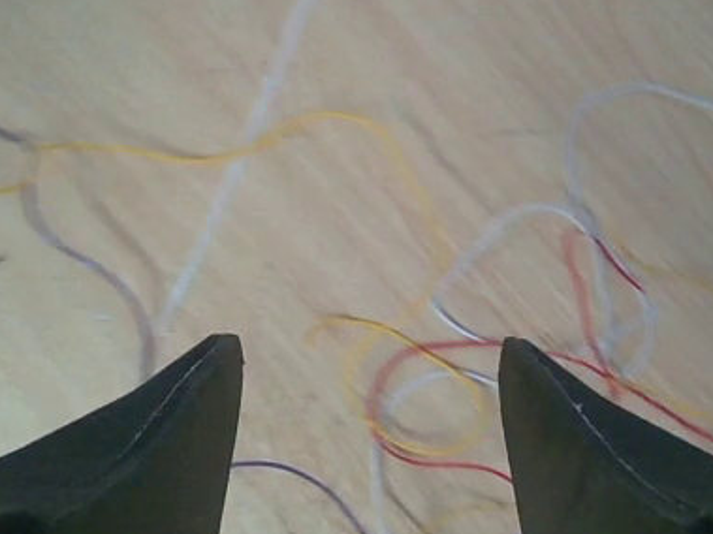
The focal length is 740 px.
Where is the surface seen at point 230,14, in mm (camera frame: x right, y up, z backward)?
(-67, 136, -399)

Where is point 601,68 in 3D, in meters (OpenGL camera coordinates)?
(0.133, 0.108, -0.395)

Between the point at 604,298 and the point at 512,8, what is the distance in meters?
0.17

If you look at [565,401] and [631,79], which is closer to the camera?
[565,401]

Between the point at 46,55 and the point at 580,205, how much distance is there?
291 mm

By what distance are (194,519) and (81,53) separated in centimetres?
34.1

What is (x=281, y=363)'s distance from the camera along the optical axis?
1.196 feet

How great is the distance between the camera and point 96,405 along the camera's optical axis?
360mm

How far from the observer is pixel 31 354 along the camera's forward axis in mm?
364

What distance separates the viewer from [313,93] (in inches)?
15.38

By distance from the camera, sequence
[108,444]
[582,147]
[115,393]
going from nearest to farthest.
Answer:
[108,444] → [115,393] → [582,147]

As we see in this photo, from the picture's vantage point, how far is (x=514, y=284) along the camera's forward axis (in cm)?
37.3

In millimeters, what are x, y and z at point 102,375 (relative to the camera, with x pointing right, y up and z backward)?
(-123, -52, -363)

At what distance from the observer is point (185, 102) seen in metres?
0.39

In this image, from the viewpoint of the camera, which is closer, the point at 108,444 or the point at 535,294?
the point at 108,444

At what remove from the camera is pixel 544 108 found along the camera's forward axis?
391mm

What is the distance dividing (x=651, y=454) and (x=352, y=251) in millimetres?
293

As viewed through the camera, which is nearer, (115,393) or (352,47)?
(115,393)

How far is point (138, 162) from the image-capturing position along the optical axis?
383mm

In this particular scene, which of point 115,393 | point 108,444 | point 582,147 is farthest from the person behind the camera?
point 582,147

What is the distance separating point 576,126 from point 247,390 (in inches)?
8.61

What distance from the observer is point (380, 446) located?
1.172 ft

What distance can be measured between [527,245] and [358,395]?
115 mm
